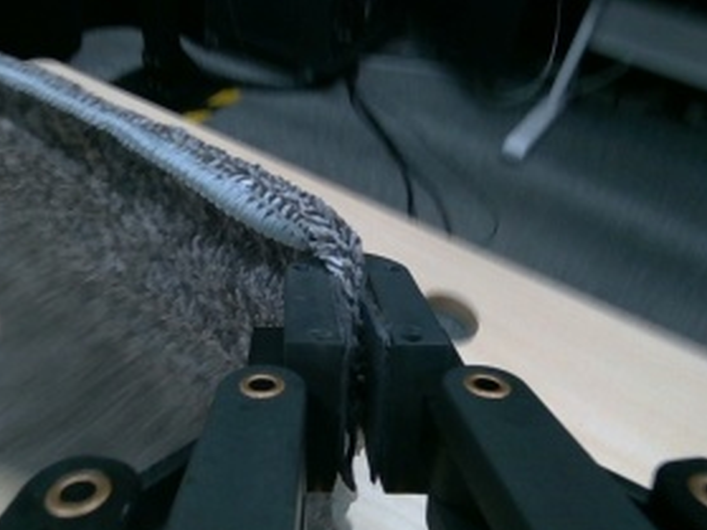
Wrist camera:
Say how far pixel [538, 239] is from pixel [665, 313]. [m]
Approximately 0.340 m.

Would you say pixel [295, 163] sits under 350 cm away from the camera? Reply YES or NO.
YES

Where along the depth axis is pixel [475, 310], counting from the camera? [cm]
The camera is 44.9 cm from pixel [475, 310].

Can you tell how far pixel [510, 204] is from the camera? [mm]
Depth: 1625 mm.

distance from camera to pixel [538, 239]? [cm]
Roughly 153.7 cm from the viewpoint.

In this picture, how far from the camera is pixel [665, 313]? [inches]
56.2 in or so.

